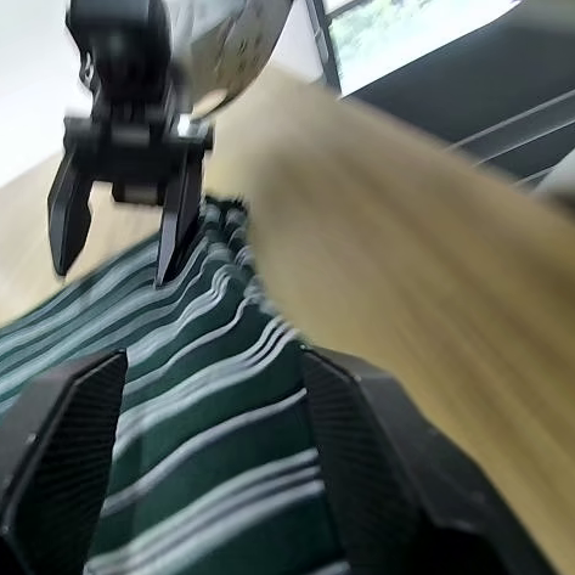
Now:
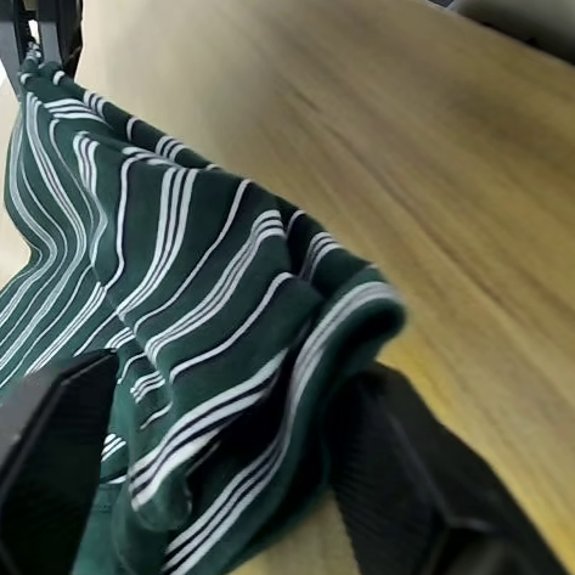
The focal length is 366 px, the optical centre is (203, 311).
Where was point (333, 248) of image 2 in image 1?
moved
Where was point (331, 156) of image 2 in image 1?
[421, 311]
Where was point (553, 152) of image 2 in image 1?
out of view
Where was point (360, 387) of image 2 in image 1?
on the gripper
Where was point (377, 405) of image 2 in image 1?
on the gripper
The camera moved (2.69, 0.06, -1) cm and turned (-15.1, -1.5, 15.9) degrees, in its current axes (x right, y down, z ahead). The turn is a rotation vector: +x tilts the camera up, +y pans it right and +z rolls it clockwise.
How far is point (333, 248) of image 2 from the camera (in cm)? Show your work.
Match in image 1: it moved, so can't triangulate
Depth ≈ 9.9 cm
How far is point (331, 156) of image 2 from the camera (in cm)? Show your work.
Match in image 1: (421, 311)
Lens distortion: small
Without the rotation = (421, 311) rotated by (15.1, 1.5, -15.9) degrees = (425, 145)
Disparity in x = 425 - 331 = 94 px
Pixels from centre = 425 - 203 = 222 px
Depth = (focal length * move right - pixels from centre * move ahead) / disparity = (366 * 2.69 - 222 * (-1)) / 94 = (984.54 - (-222)) / 94 = 1206.54 / 94 = 12.8 cm
